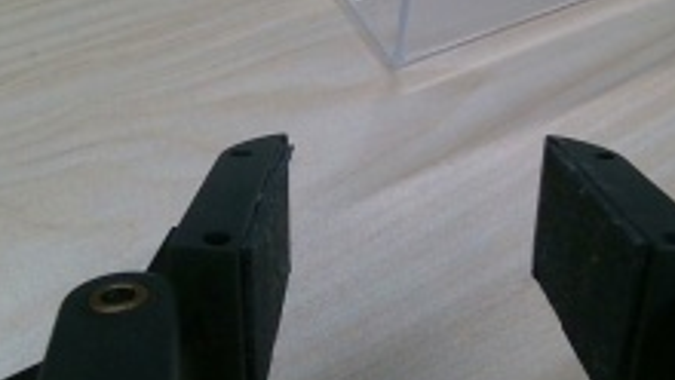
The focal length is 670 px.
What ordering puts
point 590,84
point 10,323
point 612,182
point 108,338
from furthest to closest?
point 590,84
point 10,323
point 612,182
point 108,338

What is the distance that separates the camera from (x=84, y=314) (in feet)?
0.234

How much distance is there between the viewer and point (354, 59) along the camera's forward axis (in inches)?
7.35

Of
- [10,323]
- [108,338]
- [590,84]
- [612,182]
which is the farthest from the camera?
[590,84]

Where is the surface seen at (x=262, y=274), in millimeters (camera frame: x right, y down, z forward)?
(-9, 11, 86)

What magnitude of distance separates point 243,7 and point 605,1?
0.360ft

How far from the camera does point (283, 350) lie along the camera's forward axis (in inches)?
5.63

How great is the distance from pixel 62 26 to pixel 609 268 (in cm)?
16.4

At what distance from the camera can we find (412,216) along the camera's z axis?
0.160 meters

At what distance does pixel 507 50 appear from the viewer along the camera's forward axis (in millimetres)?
189

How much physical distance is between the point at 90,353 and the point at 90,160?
11.0 cm

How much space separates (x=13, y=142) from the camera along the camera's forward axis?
16.8cm

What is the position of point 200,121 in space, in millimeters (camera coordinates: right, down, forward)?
(-35, -18, 174)

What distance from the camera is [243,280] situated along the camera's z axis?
8.0cm

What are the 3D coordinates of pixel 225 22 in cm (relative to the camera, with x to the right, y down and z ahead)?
(-3.2, -4.8, 19.2)

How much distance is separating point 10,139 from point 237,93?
2.25 inches

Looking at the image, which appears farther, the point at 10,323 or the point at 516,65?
the point at 516,65

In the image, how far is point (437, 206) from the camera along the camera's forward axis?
16.2 cm

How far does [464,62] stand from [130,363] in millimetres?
144

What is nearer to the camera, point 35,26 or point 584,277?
point 584,277

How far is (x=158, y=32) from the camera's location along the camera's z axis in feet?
0.622

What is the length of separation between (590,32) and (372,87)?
6.9 centimetres

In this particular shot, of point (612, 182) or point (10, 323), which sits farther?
point (10, 323)
